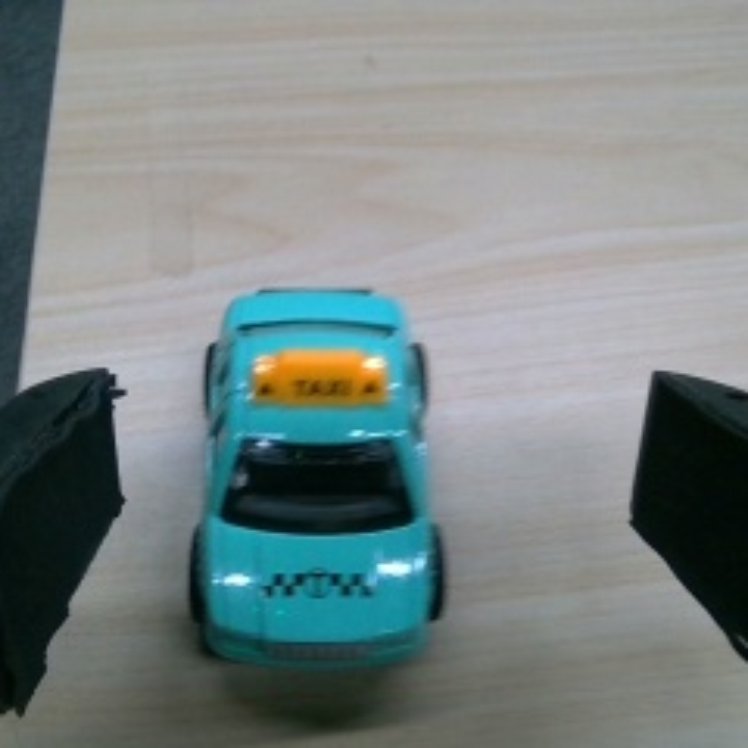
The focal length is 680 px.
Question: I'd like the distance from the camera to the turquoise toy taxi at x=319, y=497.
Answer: About 10.1 cm.

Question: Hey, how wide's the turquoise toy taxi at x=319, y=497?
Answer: About 3.3 cm.

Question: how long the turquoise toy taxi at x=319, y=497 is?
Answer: About 6.0 cm.

